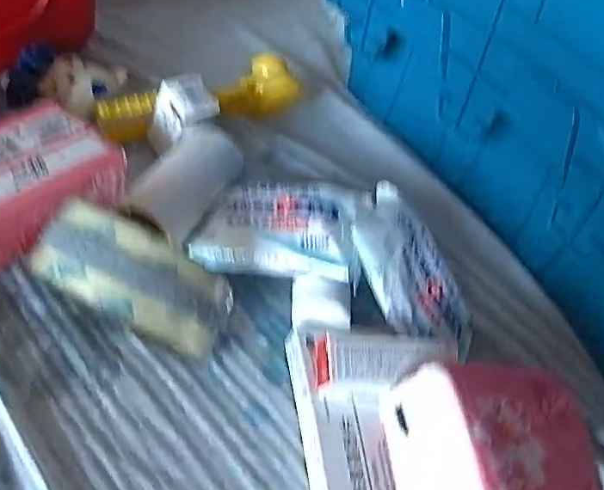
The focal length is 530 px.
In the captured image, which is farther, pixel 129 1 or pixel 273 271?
pixel 129 1

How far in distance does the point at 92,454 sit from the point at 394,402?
0.139m

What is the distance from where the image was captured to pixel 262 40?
57.4 centimetres

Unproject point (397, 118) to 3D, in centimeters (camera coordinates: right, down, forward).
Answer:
(8.6, -11.0, 44.3)

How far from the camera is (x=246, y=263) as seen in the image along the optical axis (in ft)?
0.926

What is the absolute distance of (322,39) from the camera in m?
0.622

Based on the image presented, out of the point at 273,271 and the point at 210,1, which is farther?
the point at 210,1

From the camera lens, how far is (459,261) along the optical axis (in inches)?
14.51

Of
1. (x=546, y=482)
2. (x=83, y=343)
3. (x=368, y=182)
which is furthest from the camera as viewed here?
(x=368, y=182)

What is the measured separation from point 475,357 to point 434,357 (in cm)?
5.3

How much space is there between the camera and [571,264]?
1.092 feet

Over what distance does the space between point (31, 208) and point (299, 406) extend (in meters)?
0.173

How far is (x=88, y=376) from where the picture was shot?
0.771ft

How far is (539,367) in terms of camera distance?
32.3 cm

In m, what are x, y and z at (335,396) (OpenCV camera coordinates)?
(0.018, 0.070, 0.243)

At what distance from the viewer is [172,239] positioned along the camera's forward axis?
0.278m

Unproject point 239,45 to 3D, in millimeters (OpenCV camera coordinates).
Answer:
(-55, -219, 548)

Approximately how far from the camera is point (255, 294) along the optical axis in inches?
11.81

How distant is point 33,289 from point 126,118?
0.477ft

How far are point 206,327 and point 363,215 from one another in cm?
10.7

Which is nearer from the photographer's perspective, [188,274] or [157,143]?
[188,274]

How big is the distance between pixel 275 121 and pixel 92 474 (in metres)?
0.318

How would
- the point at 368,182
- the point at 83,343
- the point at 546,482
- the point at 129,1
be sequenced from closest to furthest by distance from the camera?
1. the point at 546,482
2. the point at 83,343
3. the point at 368,182
4. the point at 129,1
